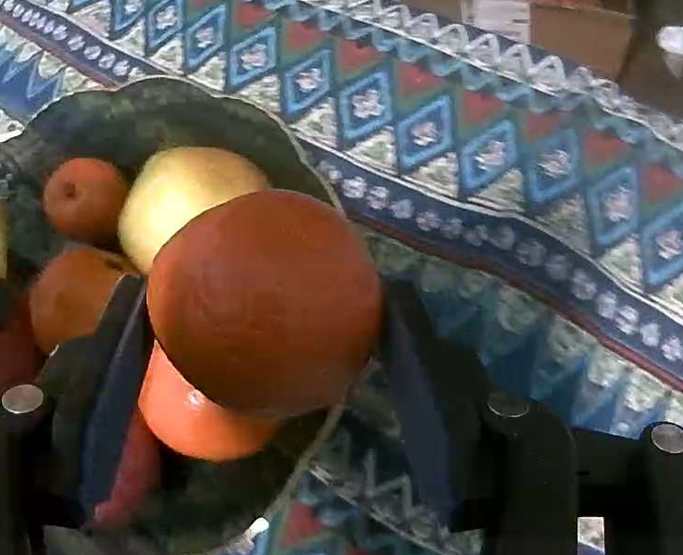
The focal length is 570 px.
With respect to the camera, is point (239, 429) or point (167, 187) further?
point (167, 187)

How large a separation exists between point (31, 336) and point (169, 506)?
0.099m

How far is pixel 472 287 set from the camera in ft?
0.763

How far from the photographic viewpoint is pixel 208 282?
0.101 m

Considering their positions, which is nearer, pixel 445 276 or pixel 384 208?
pixel 445 276

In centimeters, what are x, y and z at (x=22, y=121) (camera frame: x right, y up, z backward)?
(-21.1, 9.7, -32.7)

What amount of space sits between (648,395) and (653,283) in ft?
0.163

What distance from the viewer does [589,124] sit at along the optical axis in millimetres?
242

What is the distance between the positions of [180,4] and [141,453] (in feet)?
0.855

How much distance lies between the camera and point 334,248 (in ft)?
0.347

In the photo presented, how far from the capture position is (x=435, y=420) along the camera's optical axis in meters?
0.084

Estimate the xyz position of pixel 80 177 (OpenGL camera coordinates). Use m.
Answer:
(-0.130, 0.047, -0.260)

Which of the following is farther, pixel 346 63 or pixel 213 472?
pixel 346 63

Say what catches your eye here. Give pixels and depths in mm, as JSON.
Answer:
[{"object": "dark orange fruit", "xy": [266, 304], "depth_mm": 100}]

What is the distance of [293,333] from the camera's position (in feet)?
0.329

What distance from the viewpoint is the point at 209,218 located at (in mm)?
110

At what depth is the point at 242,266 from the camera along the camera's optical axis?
0.333ft

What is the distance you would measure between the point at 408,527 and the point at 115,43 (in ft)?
1.069
